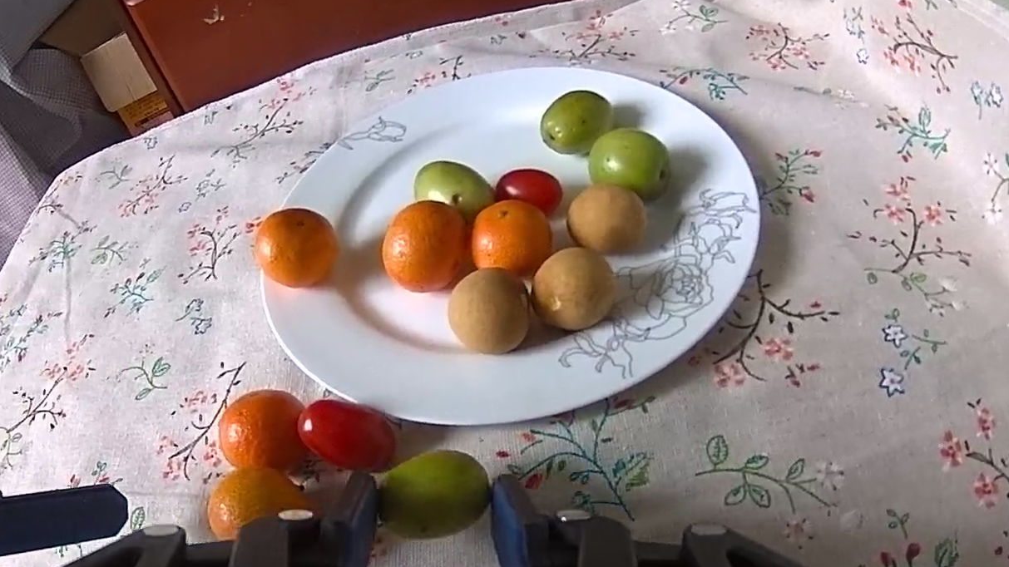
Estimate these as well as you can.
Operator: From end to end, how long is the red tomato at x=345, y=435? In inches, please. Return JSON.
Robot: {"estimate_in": 1.3}
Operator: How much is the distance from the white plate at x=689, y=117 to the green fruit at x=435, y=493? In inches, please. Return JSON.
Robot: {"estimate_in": 8.1}
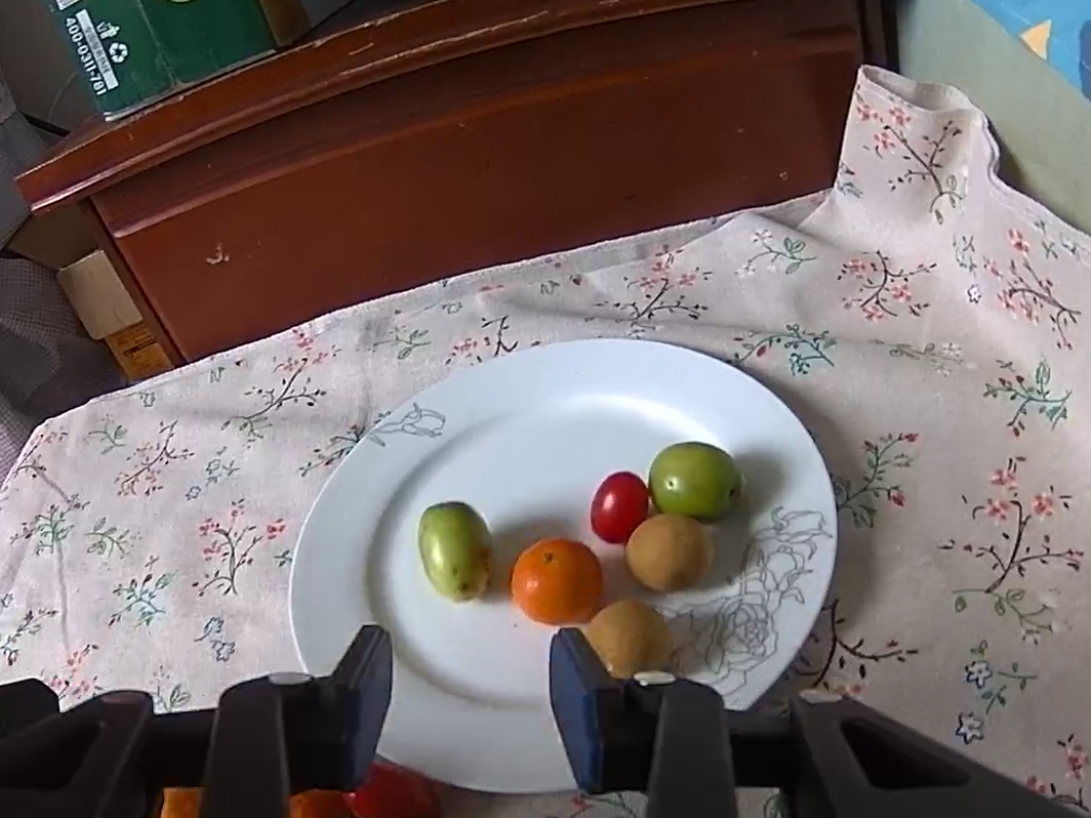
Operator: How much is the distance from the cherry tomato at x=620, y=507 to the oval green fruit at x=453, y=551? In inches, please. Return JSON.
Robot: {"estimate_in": 2.4}
